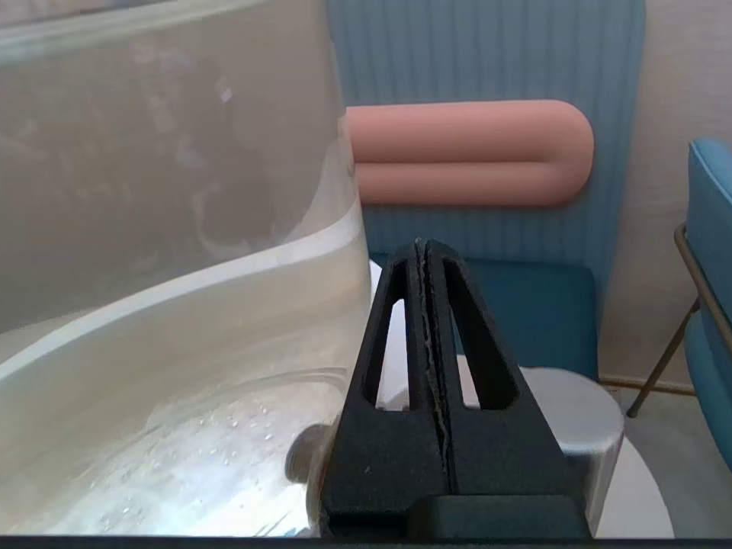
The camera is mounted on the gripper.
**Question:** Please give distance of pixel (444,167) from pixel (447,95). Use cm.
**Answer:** 14.0 centimeters

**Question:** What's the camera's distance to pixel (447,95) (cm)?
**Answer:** 96.4 centimeters

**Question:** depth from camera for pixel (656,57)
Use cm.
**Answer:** 83.6 centimeters

